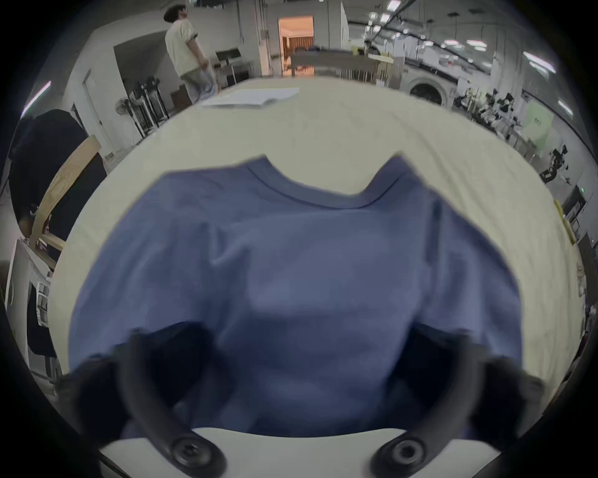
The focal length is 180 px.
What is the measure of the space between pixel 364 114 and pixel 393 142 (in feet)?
0.266

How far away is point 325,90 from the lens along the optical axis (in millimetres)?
275

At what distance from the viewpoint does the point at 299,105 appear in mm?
219

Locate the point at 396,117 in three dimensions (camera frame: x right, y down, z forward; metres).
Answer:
(0.159, -0.199, 0.215)

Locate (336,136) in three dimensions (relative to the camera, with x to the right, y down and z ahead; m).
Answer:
(0.040, -0.114, 0.171)

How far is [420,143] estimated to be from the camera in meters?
0.174

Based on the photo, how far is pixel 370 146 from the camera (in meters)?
0.161

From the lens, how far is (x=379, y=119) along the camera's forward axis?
0.203 m

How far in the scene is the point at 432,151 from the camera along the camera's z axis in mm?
167

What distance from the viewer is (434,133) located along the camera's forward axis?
0.668ft

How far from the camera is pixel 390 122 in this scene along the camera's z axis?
20.0 centimetres

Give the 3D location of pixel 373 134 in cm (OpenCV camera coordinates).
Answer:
(8.7, -12.5, 17.4)

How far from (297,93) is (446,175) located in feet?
0.926

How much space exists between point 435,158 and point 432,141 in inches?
2.33

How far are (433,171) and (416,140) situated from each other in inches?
2.70

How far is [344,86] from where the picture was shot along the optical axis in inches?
12.09
